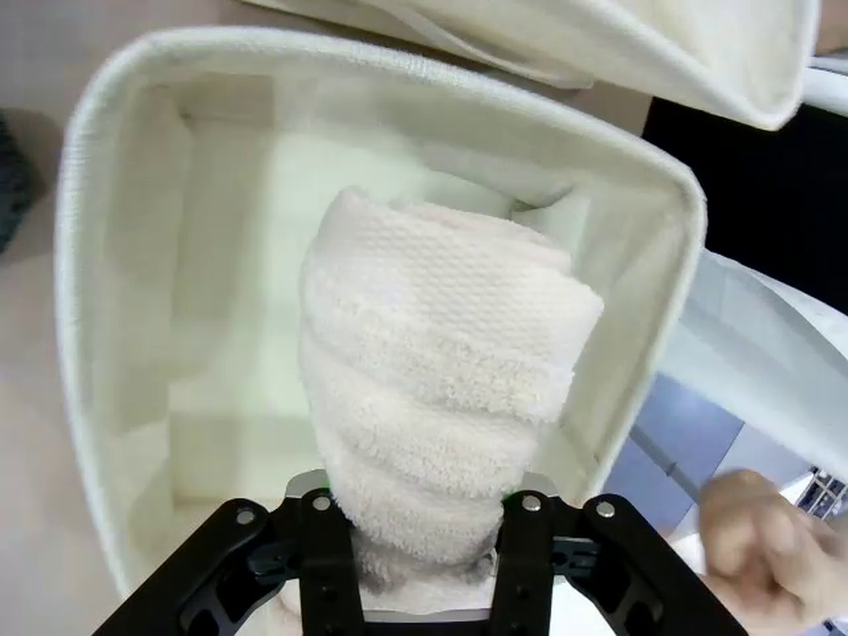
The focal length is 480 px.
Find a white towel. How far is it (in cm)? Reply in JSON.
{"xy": [448, 321], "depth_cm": 9.8}
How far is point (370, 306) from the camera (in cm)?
10.1
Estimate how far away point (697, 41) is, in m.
0.164
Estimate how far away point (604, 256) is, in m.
0.233
